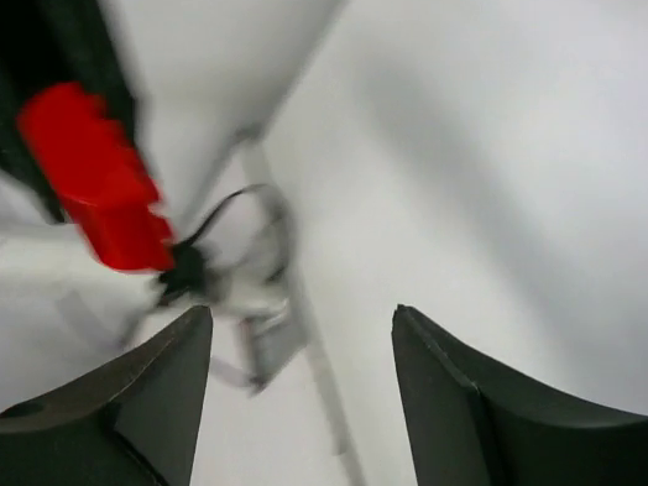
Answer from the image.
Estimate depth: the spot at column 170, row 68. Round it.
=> roughly 75 centimeters
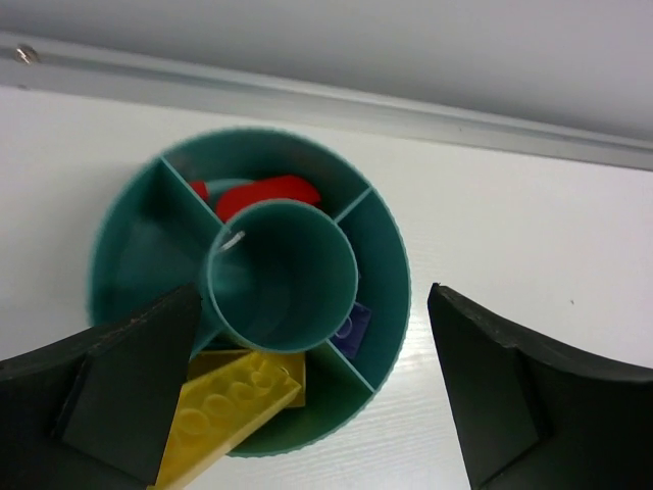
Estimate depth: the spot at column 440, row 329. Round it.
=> roughly 14 centimeters
